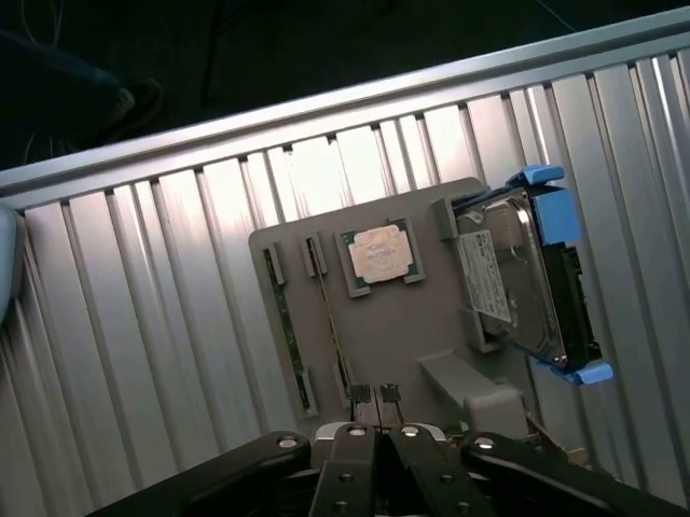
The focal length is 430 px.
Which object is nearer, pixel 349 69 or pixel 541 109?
pixel 541 109

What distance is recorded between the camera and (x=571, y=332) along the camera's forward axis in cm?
22.2

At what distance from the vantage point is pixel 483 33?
1.20 metres

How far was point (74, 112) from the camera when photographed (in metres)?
1.08

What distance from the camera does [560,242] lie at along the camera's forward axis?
0.731ft

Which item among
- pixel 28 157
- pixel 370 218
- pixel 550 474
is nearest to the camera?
pixel 550 474

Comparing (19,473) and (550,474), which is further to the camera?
(19,473)

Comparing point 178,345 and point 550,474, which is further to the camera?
point 178,345

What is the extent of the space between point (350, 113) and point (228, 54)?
95.8cm

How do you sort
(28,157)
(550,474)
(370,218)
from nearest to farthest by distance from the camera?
(550,474) → (370,218) → (28,157)

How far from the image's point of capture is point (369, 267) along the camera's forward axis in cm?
35.2

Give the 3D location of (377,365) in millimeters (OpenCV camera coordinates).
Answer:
(29, 88, 366)

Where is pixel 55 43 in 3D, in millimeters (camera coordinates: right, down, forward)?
(-821, -628, 1195)

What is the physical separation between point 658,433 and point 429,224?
0.28m

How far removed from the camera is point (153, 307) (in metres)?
0.37

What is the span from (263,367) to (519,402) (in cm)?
21.6

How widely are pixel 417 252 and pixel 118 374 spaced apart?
0.28 metres

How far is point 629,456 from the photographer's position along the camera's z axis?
0.38m

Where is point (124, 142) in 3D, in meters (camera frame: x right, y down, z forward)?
(-0.192, -0.106, 0.369)

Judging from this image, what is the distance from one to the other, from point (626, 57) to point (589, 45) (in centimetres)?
3.7

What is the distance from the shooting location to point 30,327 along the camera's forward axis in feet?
1.20

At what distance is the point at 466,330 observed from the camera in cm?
36.0

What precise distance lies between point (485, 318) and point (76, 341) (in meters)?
0.35
